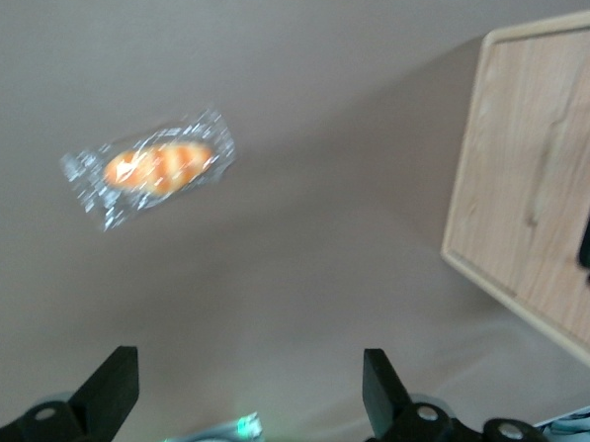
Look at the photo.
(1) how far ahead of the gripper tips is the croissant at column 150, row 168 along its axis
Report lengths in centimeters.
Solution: 31.9
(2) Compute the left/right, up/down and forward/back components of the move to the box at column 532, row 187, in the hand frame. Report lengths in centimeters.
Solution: right: 31.7, up: 3.3, forward: 29.6
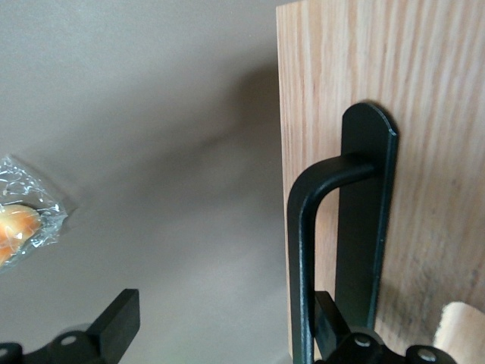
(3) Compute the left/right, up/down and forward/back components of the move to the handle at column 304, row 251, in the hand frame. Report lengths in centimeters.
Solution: right: 3.8, up: 3.0, back: 3.2
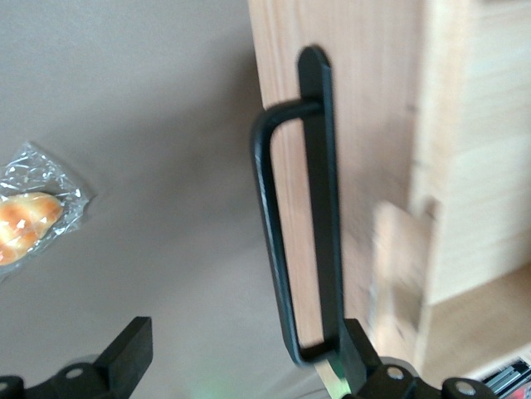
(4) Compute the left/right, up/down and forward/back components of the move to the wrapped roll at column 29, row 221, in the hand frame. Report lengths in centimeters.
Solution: left: 22.3, up: 0.9, forward: 15.7
